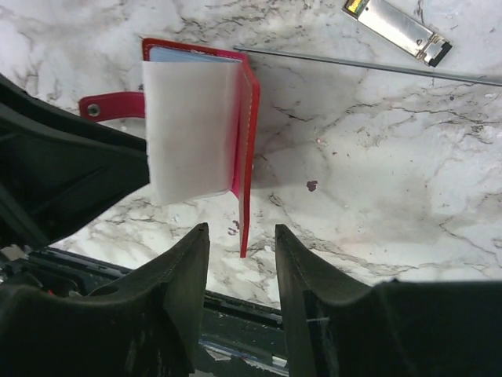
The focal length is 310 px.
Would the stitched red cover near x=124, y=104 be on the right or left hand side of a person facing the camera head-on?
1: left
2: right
2: right

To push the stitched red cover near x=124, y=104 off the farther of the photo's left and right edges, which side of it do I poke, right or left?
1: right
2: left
2: left

